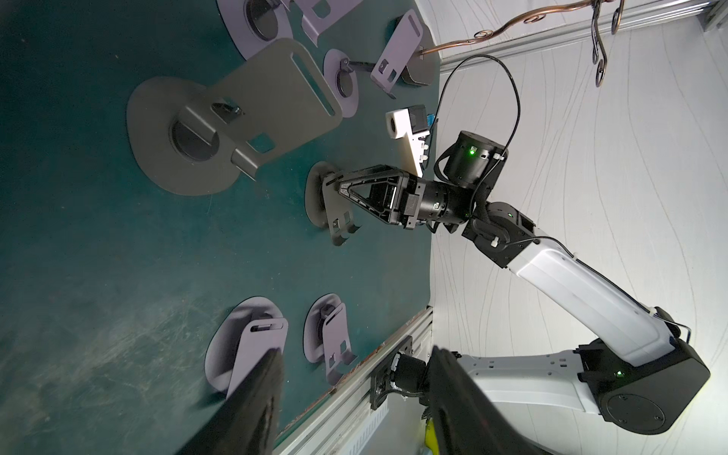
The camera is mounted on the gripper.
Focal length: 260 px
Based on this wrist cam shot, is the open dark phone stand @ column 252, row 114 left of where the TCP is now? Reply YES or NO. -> YES
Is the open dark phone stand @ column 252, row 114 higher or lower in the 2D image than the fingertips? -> higher
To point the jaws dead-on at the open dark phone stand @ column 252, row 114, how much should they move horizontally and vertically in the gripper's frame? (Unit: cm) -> left by 6.6, up by 7.1
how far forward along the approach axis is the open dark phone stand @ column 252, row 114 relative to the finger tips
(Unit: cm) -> 10.6
